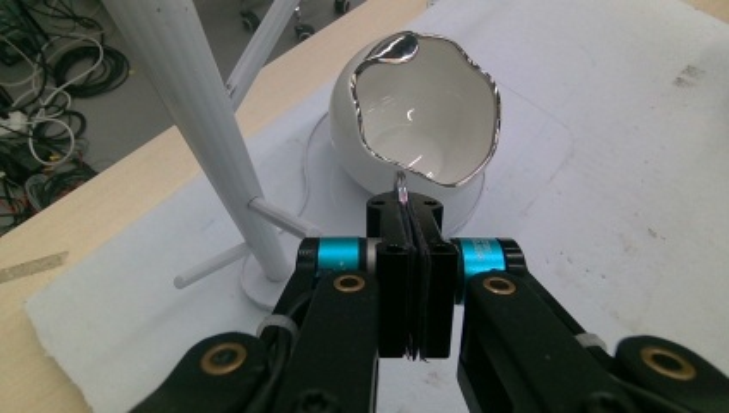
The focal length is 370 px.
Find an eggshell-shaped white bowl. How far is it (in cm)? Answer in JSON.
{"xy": [425, 112], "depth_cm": 33.7}
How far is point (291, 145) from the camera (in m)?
0.35
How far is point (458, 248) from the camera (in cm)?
8.6
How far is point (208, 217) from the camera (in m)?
0.32
